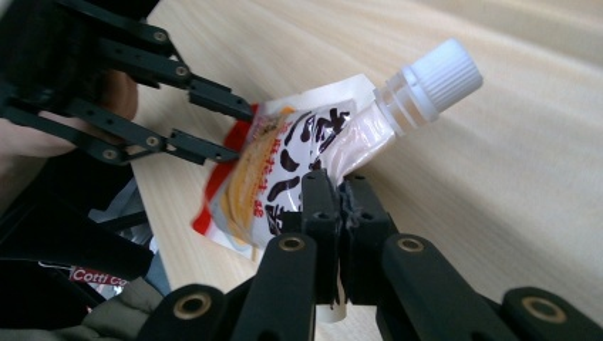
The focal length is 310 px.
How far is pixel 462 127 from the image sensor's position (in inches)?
5.39

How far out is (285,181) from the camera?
0.133m

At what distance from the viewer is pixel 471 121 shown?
0.136m

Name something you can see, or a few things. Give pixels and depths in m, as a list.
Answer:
- pouch [285,176]: 0.134 m

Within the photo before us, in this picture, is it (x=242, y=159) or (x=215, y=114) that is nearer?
(x=242, y=159)

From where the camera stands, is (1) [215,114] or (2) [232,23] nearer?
(1) [215,114]

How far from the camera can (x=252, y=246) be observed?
0.164 m

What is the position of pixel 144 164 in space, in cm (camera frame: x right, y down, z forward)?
(-14.4, -0.6, 28.4)

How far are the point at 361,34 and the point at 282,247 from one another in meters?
0.164

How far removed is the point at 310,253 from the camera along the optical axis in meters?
0.066

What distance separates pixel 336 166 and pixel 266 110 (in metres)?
0.114

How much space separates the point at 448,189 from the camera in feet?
0.429

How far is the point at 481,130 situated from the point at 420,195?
0.125ft

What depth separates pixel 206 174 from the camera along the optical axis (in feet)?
0.741

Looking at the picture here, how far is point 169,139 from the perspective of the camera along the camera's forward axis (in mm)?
170

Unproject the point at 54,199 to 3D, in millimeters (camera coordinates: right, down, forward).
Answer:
(-300, 36, 374)

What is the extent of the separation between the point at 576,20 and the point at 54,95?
0.239m

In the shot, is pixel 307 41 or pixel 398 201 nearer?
pixel 398 201
